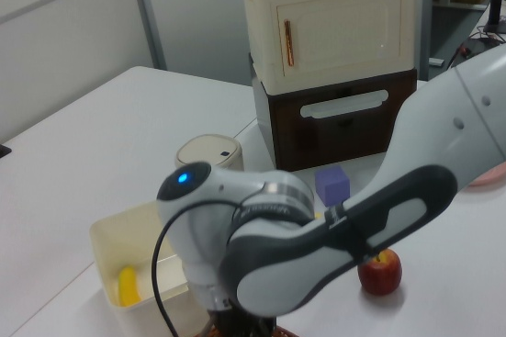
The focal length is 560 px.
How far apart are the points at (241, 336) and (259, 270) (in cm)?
24.3
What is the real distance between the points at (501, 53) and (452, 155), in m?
0.110
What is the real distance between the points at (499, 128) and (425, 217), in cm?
10.8
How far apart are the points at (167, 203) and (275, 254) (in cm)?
14.6
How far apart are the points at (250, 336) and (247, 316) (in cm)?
5.2
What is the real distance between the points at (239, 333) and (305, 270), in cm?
22.9
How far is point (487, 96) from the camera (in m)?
0.523
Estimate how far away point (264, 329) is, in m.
0.779
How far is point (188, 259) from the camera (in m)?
0.644
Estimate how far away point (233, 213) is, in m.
0.639
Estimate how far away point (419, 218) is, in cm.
53.4
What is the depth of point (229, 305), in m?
0.682
